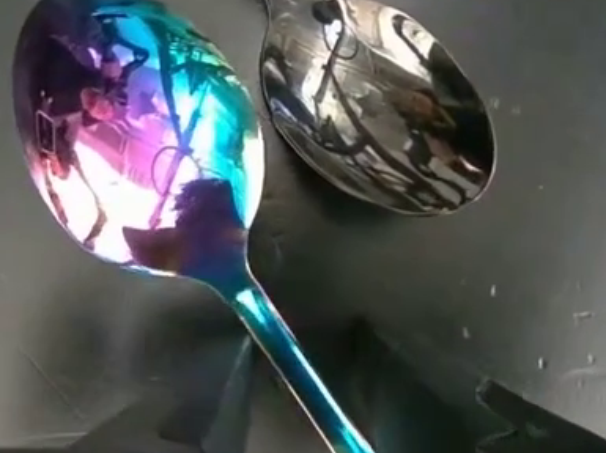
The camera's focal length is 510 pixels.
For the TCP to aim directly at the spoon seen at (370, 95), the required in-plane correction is 0.7 cm right and 5.0 cm up.
